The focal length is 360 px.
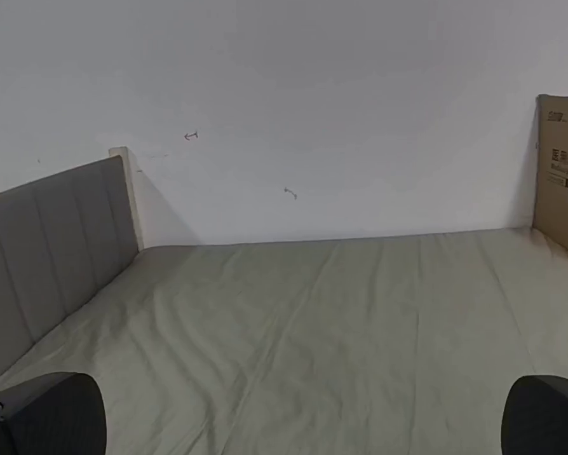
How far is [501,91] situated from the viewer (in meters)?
1.04

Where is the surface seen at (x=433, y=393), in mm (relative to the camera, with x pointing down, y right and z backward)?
(273, 237, -515)

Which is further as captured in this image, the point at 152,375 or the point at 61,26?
the point at 61,26

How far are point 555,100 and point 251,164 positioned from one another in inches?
42.61

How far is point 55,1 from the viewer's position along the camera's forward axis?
1.07m

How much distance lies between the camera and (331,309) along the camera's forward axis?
0.80 metres

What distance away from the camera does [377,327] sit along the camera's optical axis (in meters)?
0.71

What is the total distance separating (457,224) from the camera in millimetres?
1208

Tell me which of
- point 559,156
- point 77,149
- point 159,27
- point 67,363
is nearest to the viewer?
point 67,363

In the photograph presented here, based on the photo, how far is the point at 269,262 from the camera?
42.90 inches

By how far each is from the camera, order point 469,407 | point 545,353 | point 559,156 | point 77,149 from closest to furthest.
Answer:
point 469,407
point 545,353
point 559,156
point 77,149

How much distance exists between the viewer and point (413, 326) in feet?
2.29

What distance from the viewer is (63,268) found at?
2.796 ft

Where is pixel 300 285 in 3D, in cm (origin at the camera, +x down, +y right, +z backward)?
(15.2, 4.3, -93.3)

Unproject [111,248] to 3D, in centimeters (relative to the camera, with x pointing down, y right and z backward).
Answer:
(7.4, -56.0, -109.2)

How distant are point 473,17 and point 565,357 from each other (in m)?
1.07

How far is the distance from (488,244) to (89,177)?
4.192ft

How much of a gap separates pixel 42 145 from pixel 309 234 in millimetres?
1155

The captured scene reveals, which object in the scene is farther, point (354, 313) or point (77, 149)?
point (77, 149)

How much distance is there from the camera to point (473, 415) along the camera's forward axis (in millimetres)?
451

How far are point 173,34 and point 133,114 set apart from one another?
1.048 feet

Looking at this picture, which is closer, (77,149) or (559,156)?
(559,156)

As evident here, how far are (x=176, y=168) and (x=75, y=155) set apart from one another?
45.4 centimetres
